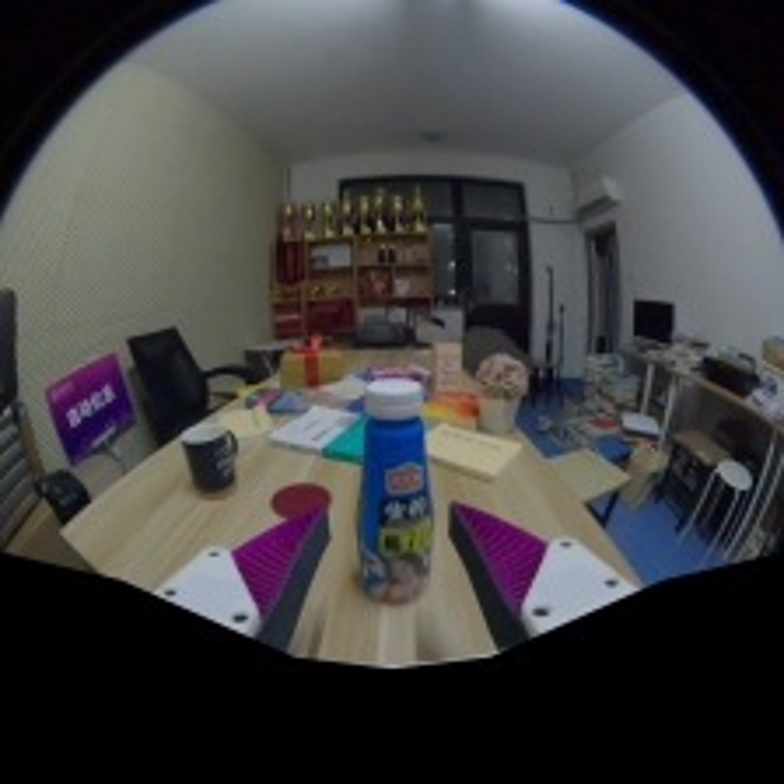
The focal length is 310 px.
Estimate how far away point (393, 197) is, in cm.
289.9
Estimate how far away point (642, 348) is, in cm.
201.4
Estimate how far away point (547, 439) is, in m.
2.243
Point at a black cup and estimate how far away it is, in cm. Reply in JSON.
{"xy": [211, 449], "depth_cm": 38.0}
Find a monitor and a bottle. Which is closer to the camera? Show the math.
Monitor: pixel (649, 327), depth ≈ 190.8 cm
Bottle: pixel (397, 509), depth ≈ 22.0 cm
Comparison: 22.0 < 190.8
Closer to the camera: bottle
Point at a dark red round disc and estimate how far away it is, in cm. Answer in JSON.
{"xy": [295, 498], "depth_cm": 41.9}
